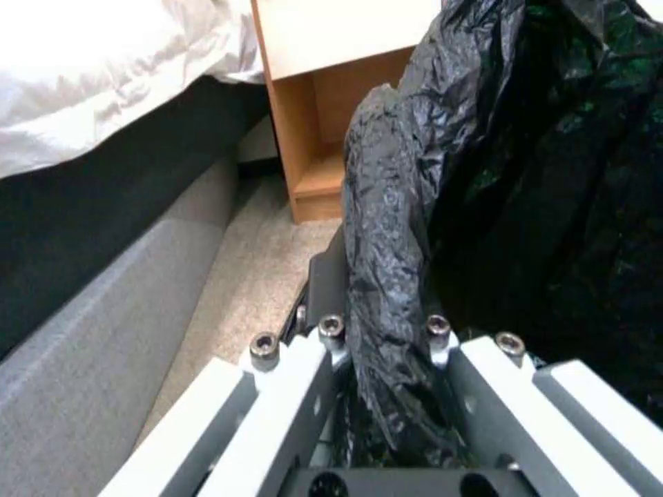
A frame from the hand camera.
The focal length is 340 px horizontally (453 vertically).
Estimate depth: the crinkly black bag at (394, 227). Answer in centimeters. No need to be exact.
11 centimeters.
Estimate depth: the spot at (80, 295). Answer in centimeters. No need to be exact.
43 centimeters.
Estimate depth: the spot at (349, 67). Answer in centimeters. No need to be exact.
102 centimeters.
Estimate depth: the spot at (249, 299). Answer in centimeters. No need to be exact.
69 centimeters.
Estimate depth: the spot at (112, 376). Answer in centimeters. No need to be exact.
44 centimeters.
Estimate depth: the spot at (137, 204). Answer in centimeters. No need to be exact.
51 centimeters.
